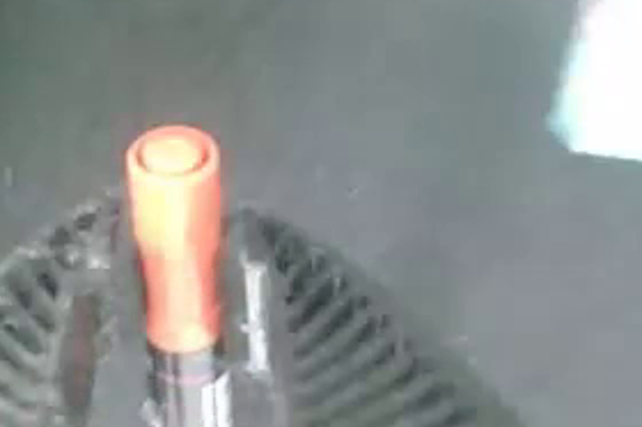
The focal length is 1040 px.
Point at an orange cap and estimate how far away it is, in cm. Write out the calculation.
Pixel: (173, 164)
Opposite edges: (171, 126), (181, 351)
Span in the image = √((181 − 171)² + (351 − 126)²) = 225 px
True span ≈ 2.9 cm
Distance = focal length × true span / span in the image = 1040 × 2.9 / 225 = 13.4 cm
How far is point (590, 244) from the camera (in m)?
0.21
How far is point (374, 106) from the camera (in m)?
0.20
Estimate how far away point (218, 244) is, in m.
0.13
